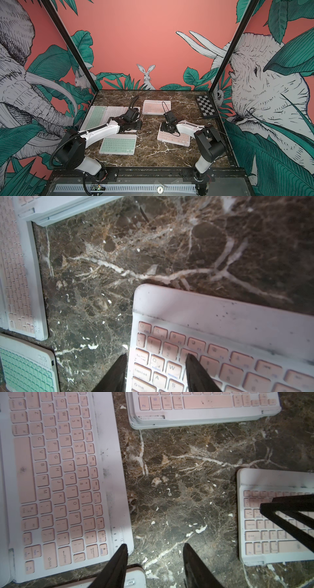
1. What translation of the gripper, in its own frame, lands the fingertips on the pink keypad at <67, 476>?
Shift 11.8 centimeters left, 3.3 centimeters up and 7.7 centimeters forward.
